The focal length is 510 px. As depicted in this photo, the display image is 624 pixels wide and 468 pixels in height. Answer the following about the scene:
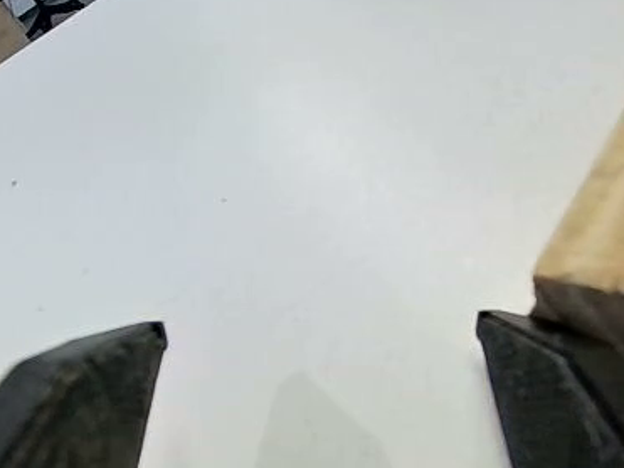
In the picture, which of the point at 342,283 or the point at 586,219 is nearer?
the point at 586,219

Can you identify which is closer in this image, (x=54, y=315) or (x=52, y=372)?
(x=52, y=372)

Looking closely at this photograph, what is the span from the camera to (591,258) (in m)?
0.076

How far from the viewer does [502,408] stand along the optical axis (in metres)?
0.086

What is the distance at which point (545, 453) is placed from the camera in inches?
2.65

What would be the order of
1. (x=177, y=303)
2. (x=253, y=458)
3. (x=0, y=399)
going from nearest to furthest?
1. (x=0, y=399)
2. (x=253, y=458)
3. (x=177, y=303)

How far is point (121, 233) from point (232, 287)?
0.073 metres

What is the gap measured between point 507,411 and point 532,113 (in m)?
0.101

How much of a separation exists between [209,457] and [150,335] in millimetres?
42

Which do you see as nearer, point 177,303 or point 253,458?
point 253,458

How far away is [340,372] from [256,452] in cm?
2.7

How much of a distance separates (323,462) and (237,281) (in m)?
0.067

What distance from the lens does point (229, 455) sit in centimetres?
11.1

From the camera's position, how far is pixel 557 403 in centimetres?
6.5

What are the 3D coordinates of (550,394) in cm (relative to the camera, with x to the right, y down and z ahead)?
(3.2, 2.1, 6.7)

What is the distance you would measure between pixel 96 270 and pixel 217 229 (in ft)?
0.170

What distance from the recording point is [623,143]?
8.6 centimetres

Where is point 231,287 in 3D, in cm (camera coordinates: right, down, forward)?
(-2.5, 1.6, 15.4)

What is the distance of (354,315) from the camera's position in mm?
128

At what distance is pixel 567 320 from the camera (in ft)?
0.247

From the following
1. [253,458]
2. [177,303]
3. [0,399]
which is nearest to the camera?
[0,399]

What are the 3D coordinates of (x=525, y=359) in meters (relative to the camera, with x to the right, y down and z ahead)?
(0.031, 0.018, 0.073)

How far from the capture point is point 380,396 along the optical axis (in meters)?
0.109
